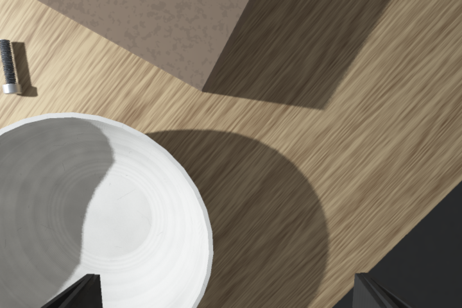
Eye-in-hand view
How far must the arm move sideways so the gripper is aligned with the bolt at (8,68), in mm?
Left by 166 millimetres
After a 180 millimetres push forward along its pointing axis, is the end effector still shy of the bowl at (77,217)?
No
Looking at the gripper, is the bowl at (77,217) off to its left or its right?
Left
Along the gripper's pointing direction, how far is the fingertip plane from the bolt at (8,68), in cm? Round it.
13 centimetres
